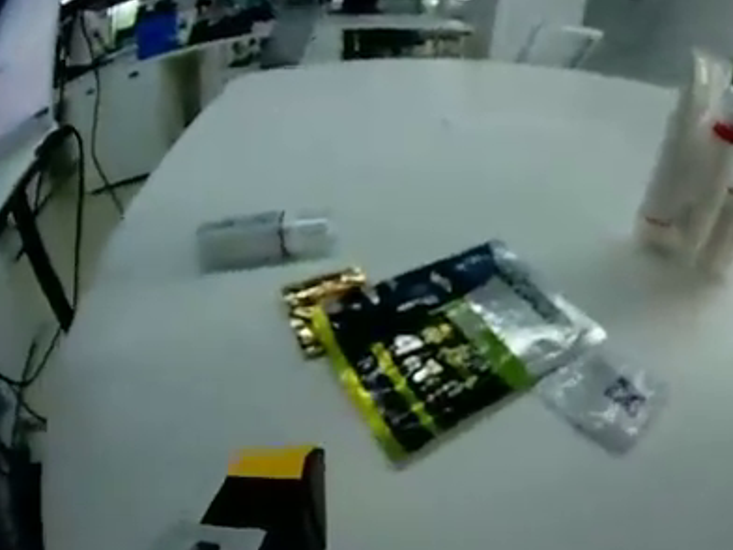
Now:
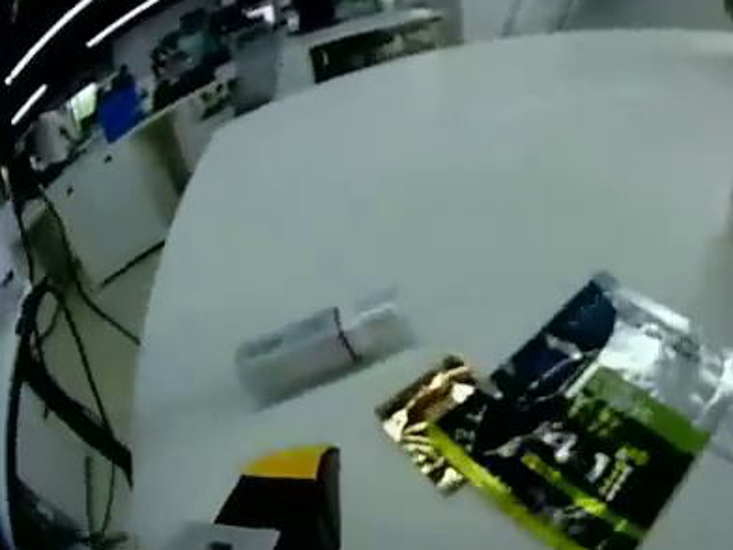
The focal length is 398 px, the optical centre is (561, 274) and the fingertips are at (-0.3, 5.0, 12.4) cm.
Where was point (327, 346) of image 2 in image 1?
[266, 237]
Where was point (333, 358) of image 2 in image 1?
[269, 248]
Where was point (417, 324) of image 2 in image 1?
[340, 243]
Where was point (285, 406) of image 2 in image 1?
[221, 275]
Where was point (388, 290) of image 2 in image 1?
[324, 209]
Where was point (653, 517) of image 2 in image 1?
[455, 422]
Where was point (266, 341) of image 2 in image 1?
[222, 222]
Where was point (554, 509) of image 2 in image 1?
[377, 389]
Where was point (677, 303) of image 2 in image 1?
[558, 280]
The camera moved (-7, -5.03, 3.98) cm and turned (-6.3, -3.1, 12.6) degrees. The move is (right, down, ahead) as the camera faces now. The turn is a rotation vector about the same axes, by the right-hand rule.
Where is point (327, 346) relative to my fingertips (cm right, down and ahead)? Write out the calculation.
Match in image 1: (266, 237)
Lens distortion: large, but it has little effect on this depth
Corrected for the turn = (266, 237) rotated by (6.3, 3.1, -12.6) degrees = (290, 256)
Shift in y = 256 - 346 = -90 px
Pixels from centre = 256 - 274 = -18 px
Depth = (focal length * move down - pixels from centre * move ahead) / shift = (398 * (-5.03) - (-18) * 3.98) / (-90) = (-2001.94 - (-71.64)) / (-90) = -1930.3 / (-90) = 21.4 cm
Right of the camera ≈ -14.7 cm
Down from the camera ≈ 4.5 cm
Offset = (right, down, depth) - fingertips = (-14.7, 4.5, 21.4) - (-0.3, 5.0, 12.4) = (-14.4, -0.5, 9.0) cm
Would the fingertips close on that exact spot? no
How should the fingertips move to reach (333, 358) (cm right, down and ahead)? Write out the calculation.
Match in image 1: (269, 248)
Lens distortion: large, but it has little effect on this depth
Corrected for the turn = (269, 248) rotated by (6.3, 3.1, -12.6) degrees = (296, 266)
Shift in y = 266 - 358 = -92 px
Pixels from centre = 266 - 274 = -8 px
Depth = (focal length * move down - pixels from centre * move ahead) / shift = (398 * (-5.03) - (-8) * 3.98) / (-92) = (-2001.94 - (-31.84)) / (-92) = -1970.1 / (-92) = 21.4 cm
Right of the camera ≈ -14.2 cm
Down from the camera ≈ 5.2 cm
Offset = (right, down, depth) - fingertips = (-14.2, 5.2, 21.4) - (-0.3, 5.0, 12.4) = (-13.9, 0.2, 9.0) cm
Would the fingertips close on that exact spot? no
